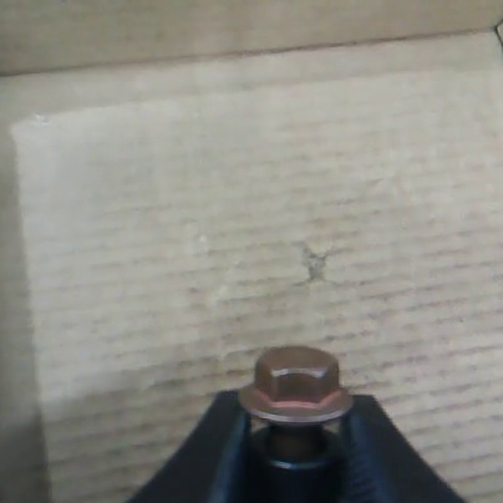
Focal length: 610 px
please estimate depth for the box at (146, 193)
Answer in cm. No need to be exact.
15 cm.
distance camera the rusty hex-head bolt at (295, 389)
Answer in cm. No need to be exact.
10 cm.
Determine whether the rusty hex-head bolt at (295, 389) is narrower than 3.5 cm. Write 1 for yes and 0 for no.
1
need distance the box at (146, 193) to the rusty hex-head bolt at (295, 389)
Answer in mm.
70 mm.
